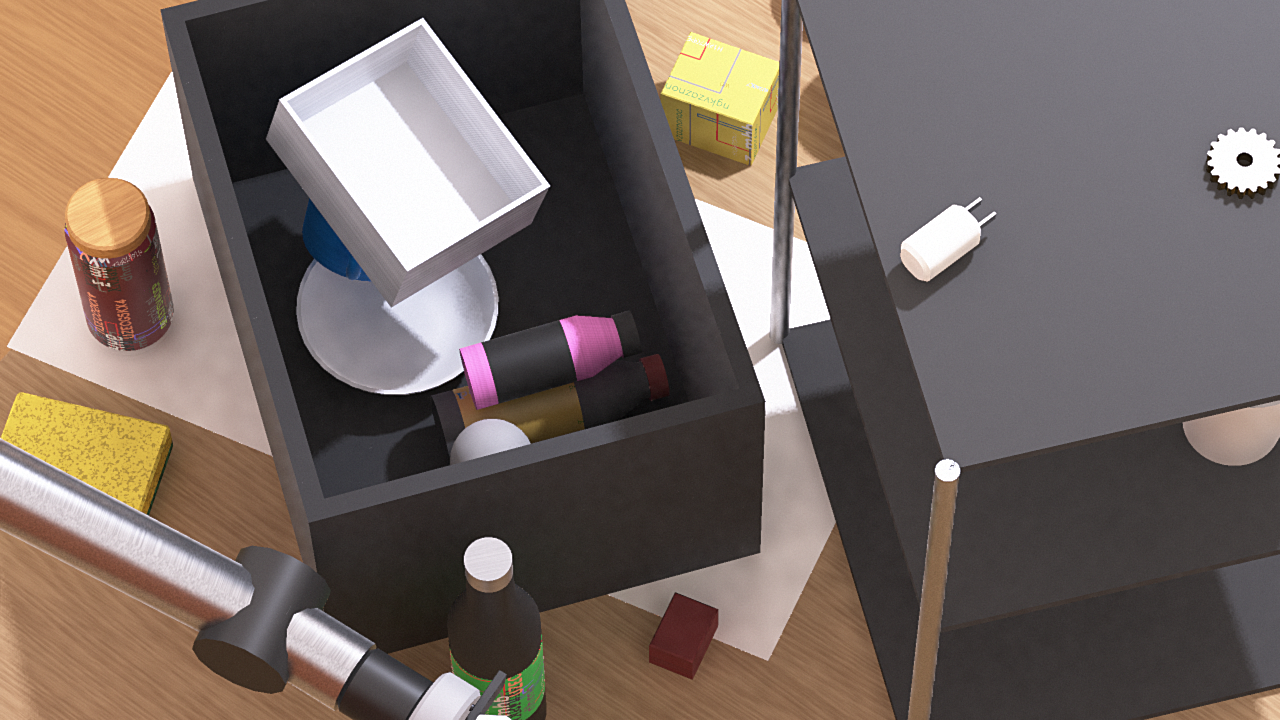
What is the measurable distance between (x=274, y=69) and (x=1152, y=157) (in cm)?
68.9

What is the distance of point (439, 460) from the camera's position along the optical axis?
3.00 m

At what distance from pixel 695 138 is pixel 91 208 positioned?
44.9cm

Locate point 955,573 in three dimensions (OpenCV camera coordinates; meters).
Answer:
(0.196, 0.133, 2.706)

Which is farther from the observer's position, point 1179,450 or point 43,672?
point 43,672

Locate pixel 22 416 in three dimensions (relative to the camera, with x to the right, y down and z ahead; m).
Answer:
(-0.424, 0.039, 2.990)

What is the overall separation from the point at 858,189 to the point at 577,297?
19.87 inches

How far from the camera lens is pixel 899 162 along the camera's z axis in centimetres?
259.5

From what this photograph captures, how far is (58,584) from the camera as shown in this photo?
2.96m

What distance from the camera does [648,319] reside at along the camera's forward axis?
304.8cm

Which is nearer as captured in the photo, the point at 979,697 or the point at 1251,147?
the point at 1251,147

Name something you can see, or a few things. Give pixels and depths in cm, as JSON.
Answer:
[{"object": "bottle", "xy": [546, 356], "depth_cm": 292.6}, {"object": "box", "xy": [721, 98], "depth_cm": 307.1}]

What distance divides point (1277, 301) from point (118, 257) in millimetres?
820

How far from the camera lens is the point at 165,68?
13.458 feet

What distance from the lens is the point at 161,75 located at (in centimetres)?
409.8

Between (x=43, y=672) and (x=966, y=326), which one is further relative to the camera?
(x=43, y=672)

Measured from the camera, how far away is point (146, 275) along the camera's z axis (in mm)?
2963

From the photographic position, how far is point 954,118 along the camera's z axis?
2.61 metres
